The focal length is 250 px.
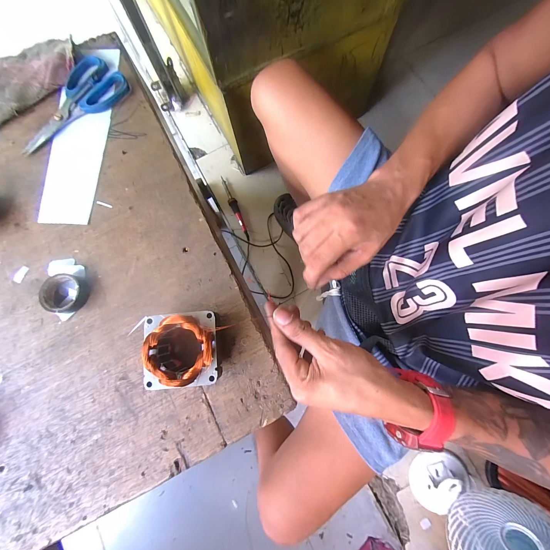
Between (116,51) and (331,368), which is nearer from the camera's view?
(331,368)

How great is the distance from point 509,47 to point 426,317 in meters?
0.309

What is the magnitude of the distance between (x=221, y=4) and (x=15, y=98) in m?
0.354

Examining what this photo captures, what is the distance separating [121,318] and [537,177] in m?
0.420

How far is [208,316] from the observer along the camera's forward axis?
0.869ft

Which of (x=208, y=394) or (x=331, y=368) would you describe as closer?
(x=331, y=368)

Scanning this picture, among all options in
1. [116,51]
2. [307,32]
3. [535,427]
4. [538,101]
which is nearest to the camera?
[538,101]

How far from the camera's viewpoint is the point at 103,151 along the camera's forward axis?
361 mm

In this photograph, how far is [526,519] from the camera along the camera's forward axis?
0.468 meters

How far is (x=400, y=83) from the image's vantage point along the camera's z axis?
90.6 centimetres

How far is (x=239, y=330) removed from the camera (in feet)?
0.978

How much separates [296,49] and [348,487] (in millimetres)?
837

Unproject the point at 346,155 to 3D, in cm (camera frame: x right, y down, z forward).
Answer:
(11.8, -19.6, 40.8)

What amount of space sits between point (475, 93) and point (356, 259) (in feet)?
0.805

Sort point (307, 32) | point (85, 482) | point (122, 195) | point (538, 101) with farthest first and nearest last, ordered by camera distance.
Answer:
1. point (307, 32)
2. point (122, 195)
3. point (85, 482)
4. point (538, 101)

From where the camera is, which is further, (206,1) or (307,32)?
(307,32)

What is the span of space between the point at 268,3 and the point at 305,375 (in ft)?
2.034

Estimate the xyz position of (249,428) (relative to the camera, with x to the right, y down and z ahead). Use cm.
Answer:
(-2.8, 17.0, 27.6)

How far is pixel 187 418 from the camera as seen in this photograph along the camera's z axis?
0.281 m

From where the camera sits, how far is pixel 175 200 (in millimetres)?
336

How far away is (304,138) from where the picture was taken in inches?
15.96

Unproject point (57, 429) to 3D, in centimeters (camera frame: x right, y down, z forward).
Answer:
(-24.7, 17.5, 28.2)

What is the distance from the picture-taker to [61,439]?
0.279 metres
